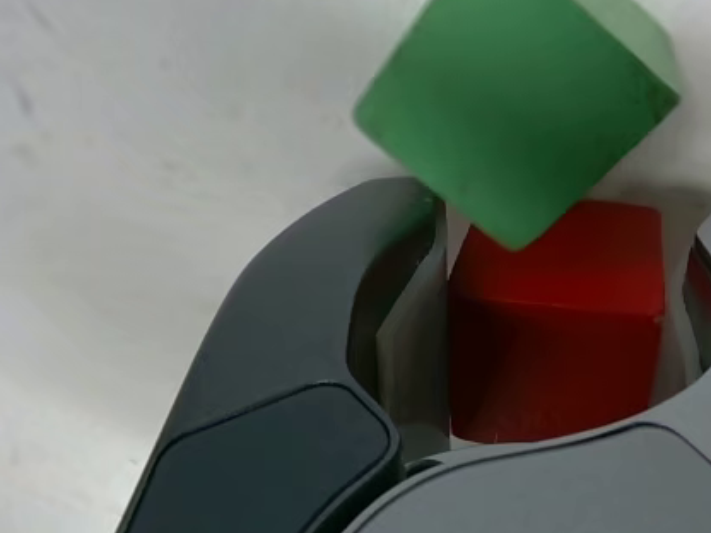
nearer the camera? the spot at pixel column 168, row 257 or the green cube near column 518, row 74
The green cube near column 518, row 74 sits closer.

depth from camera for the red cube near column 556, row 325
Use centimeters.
I'd estimate 10.8 centimeters.

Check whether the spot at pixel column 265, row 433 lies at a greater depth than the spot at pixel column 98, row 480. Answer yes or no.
No

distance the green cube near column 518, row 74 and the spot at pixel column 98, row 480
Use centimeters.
My estimate is 24.2 centimeters.

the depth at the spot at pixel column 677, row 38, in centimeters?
It's roughly 12.2 centimeters from the lens.

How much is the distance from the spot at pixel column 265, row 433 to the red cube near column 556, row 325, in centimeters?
I get 5.6 centimeters.

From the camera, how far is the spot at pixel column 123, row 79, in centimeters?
About 16.7 centimeters.

